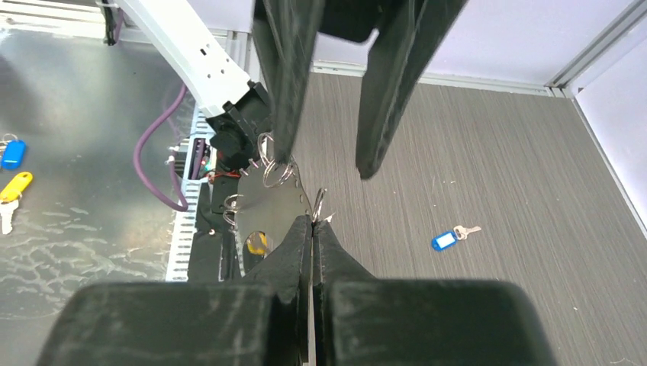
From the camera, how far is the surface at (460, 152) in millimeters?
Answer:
632
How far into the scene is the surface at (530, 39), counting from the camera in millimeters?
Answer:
724
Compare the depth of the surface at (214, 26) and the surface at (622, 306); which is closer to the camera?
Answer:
surface at (622, 306)
